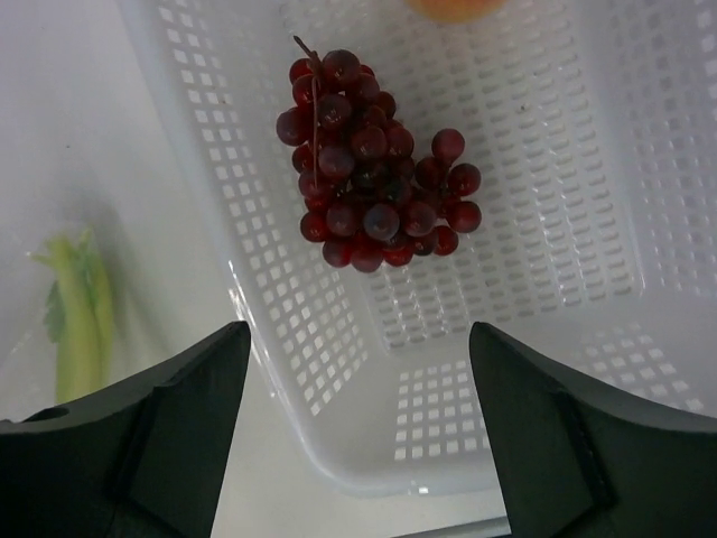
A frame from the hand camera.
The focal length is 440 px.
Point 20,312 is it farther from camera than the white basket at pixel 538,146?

Yes

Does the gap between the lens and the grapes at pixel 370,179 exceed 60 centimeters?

No

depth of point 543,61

26.8 centimeters

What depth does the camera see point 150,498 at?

8.1 centimeters

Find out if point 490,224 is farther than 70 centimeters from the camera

No

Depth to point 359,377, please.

30.7 centimeters

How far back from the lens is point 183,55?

22.6 centimeters

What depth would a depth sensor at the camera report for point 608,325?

27.9 centimeters

